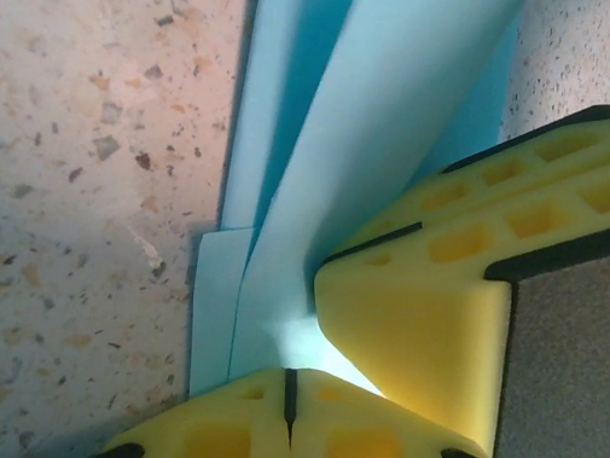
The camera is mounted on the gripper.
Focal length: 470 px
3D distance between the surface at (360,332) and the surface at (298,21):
0.055 m
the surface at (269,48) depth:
0.075 m
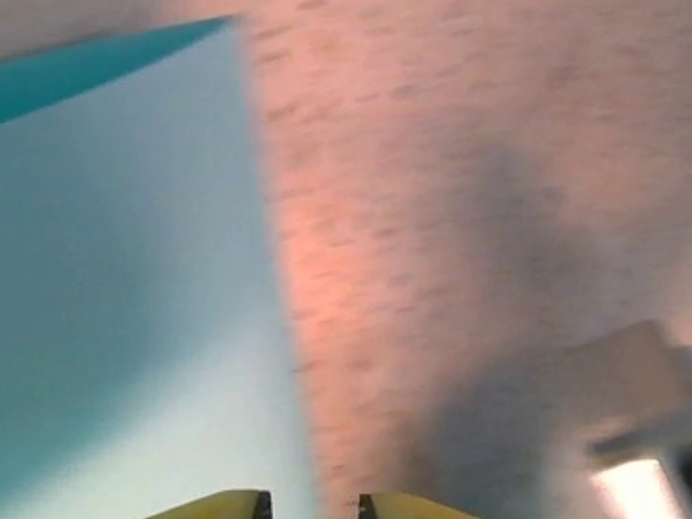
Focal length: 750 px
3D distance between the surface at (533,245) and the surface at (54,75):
0.145 m
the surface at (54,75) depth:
0.112 m
